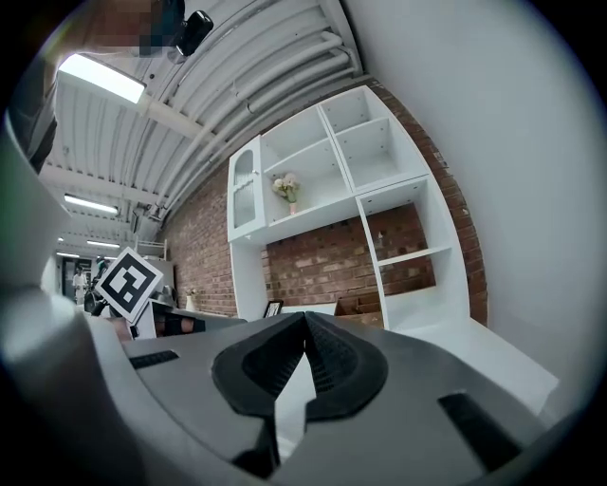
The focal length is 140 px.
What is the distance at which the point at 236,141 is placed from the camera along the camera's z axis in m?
1.436

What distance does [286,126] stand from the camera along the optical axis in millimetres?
756

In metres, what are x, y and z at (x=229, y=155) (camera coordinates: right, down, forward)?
(-0.989, -1.124, 1.592)

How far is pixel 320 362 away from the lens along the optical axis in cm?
7.9

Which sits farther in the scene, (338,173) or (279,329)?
(338,173)

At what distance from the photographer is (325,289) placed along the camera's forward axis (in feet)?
2.679

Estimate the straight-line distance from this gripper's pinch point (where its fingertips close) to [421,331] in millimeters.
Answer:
497

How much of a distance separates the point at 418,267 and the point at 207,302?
194.3 cm

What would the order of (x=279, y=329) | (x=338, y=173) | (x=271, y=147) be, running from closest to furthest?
1. (x=279, y=329)
2. (x=338, y=173)
3. (x=271, y=147)

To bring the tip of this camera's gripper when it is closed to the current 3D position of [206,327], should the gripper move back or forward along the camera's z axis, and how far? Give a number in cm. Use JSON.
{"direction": "forward", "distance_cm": 2.8}

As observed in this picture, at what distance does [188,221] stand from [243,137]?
152.6 cm

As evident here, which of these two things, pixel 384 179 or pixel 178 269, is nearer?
pixel 384 179

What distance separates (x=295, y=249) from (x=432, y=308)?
80.1 centimetres

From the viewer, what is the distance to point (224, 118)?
47.17 inches

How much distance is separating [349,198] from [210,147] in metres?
1.768

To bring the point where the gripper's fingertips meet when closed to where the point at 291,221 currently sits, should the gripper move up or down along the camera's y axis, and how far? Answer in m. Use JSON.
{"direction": "up", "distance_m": 0.141}

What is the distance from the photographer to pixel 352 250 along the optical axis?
0.779 metres

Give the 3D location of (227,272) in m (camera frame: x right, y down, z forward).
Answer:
(-0.741, 0.305, 1.244)

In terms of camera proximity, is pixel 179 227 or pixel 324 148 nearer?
pixel 324 148

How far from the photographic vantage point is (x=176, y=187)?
1.740m

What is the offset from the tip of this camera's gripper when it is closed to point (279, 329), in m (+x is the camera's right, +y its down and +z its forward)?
(-0.009, 0.001, -0.029)

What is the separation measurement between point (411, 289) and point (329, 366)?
77.2cm

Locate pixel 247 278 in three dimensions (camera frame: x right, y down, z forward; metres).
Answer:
(-0.348, 0.226, 0.806)

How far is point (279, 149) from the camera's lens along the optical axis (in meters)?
0.902

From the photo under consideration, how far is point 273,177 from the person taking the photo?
77.6 cm

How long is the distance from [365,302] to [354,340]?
0.614m

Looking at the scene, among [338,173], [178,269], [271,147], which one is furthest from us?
[178,269]
